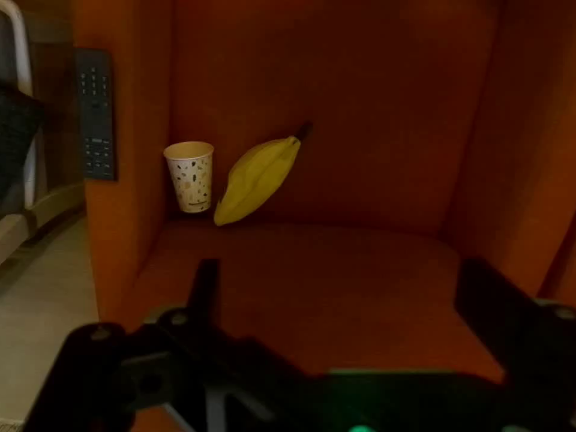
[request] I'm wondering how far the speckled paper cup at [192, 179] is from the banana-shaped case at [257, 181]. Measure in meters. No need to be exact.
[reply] 0.11 m
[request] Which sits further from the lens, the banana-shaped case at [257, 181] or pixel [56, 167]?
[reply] Pixel [56, 167]
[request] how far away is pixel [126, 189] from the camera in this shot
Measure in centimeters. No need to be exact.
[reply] 63 cm
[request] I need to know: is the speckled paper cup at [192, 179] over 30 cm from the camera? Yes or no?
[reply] Yes
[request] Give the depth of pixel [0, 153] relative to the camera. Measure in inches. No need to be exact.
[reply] 29 in
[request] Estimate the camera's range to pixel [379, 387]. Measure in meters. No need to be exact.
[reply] 0.09 m
